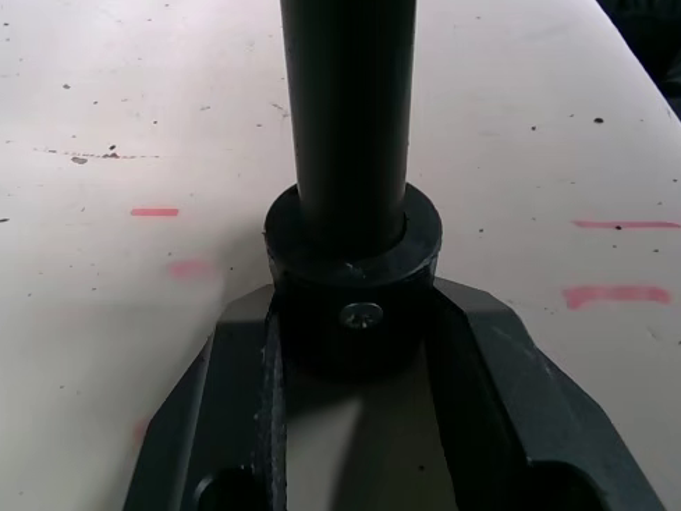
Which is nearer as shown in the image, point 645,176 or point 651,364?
point 651,364

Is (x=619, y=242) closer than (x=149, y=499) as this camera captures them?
No

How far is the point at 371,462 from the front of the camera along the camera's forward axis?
89mm

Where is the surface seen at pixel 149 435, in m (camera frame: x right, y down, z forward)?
(-0.023, 0.021, 0.064)

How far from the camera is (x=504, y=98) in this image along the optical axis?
0.524ft

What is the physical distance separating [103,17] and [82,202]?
3.81 inches

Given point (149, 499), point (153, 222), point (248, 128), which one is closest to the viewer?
point (149, 499)

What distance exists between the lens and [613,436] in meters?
0.064

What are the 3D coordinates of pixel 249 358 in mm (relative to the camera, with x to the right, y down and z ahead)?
(-12, 13, 70)

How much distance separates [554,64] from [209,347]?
15.1cm

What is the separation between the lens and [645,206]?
0.428ft

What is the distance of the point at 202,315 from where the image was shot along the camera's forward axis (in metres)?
0.105

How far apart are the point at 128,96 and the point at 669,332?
145mm

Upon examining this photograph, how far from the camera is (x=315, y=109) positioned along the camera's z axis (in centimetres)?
6.7

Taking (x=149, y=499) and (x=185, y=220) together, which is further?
(x=185, y=220)

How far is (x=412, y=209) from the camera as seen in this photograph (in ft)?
0.285

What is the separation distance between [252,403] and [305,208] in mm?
30

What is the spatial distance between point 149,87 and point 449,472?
0.132 metres

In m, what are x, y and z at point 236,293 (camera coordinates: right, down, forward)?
(-0.021, 0.008, 0.109)

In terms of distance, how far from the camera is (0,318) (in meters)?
0.103

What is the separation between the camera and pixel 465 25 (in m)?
0.191

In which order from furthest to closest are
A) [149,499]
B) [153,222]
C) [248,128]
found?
1. [248,128]
2. [153,222]
3. [149,499]

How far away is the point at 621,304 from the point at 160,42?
153 millimetres
